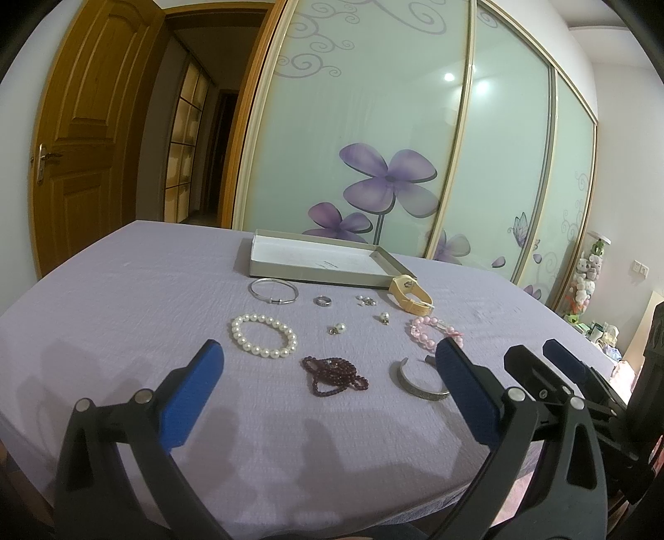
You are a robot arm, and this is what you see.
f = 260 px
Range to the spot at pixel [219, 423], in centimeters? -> ~15.2 cm
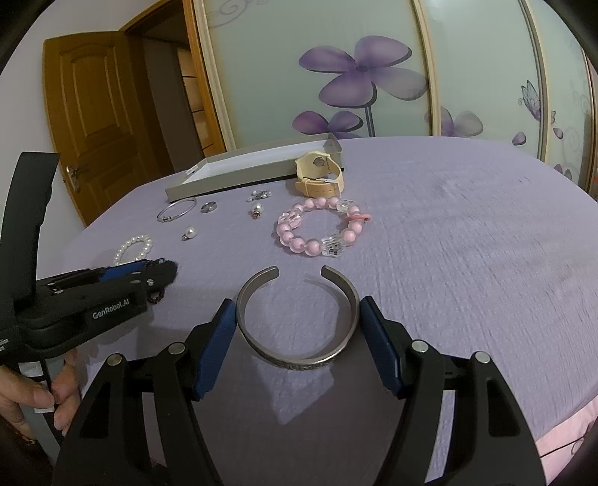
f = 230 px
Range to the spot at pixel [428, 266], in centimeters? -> ~14.2 cm
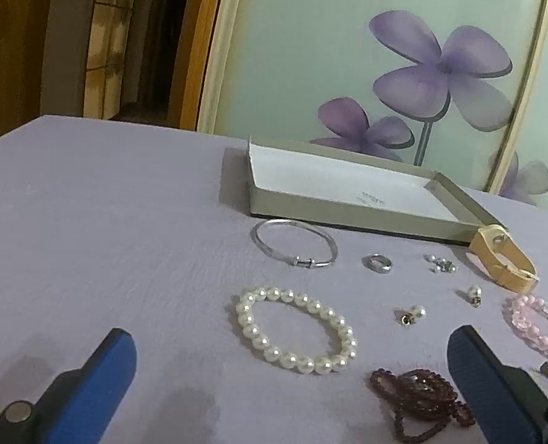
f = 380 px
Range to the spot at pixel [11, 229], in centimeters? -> ~24.2 cm
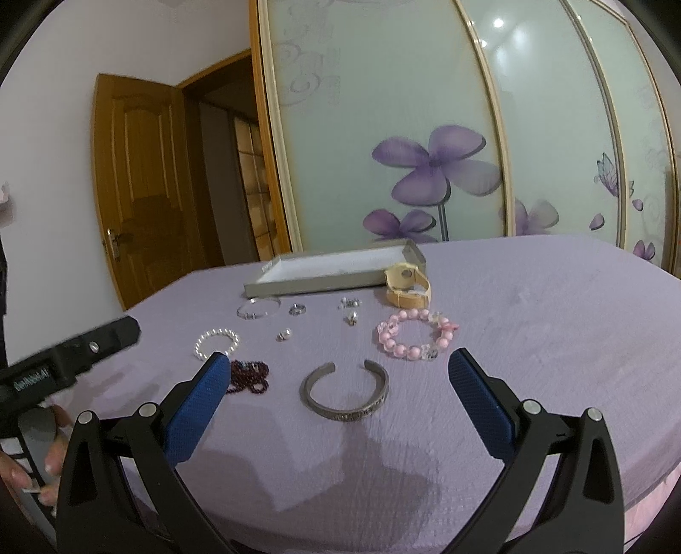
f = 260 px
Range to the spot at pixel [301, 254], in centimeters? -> ~58.7 cm
